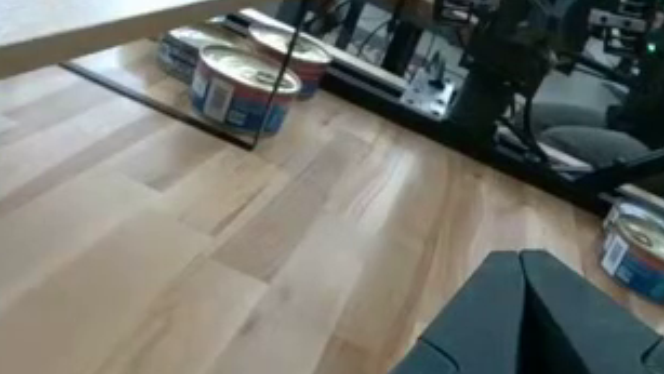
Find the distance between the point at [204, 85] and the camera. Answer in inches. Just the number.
23.0
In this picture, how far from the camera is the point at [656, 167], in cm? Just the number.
71.2
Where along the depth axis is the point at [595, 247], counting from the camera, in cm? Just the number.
65.1
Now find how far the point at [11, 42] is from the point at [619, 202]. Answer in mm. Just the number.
665
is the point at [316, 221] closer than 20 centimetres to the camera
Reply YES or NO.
NO
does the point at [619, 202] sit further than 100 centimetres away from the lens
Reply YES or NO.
NO
